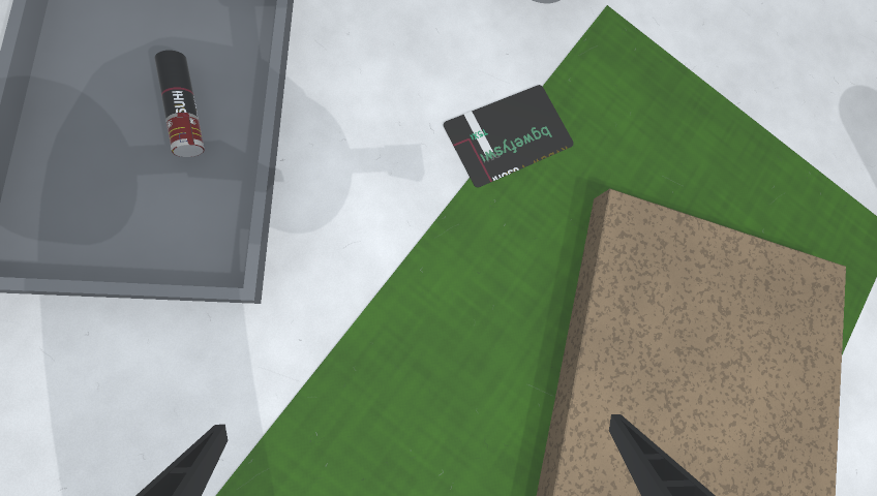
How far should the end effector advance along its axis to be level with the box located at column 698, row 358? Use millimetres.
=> Approximately 155 mm
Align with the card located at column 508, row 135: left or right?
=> Right
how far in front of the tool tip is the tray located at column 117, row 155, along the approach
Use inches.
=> Approximately 7.9 in
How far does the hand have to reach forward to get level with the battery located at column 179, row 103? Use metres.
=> Approximately 0.204 m
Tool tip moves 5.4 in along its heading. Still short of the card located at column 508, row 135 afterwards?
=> Yes
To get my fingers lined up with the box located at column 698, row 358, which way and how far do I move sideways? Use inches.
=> 7.1 in right
